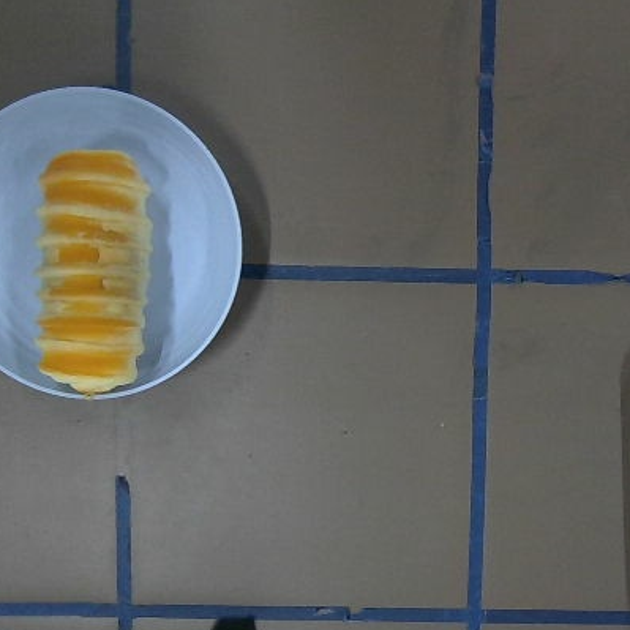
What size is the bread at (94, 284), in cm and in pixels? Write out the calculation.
Actual span ≈ 15.3 cm
Endpoints: (93, 395), (97, 150)
Apparent span = √((97 − 93)² + (395 − 150)²) = 245 px
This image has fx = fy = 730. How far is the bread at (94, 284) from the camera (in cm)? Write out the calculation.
Depth = focal length × actual span / apparent span = 730 × 15.3 / 245 = 45.6 cm
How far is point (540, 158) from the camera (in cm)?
49.4
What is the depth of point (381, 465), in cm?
50.7
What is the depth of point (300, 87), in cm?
48.9
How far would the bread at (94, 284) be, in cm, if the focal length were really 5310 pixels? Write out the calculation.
Depth = focal length × actual span / apparent span = 5310 × 15.3 / 245 = 331.6 cm
